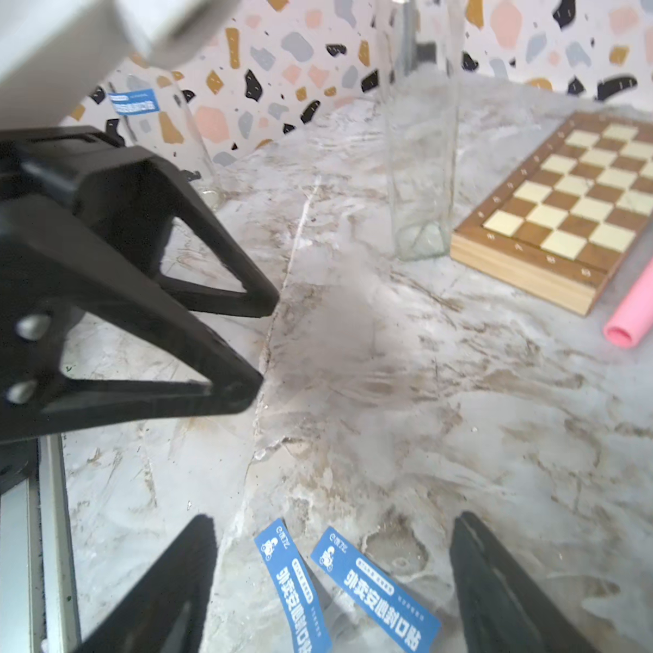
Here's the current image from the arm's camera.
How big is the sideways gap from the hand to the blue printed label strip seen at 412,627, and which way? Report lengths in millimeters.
Right by 39 millimeters.
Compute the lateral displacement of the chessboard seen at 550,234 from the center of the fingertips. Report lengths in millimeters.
Right by 176 millimeters.
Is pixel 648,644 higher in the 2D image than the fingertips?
No.
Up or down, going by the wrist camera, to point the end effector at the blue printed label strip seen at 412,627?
Down.
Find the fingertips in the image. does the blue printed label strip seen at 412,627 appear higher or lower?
Lower.
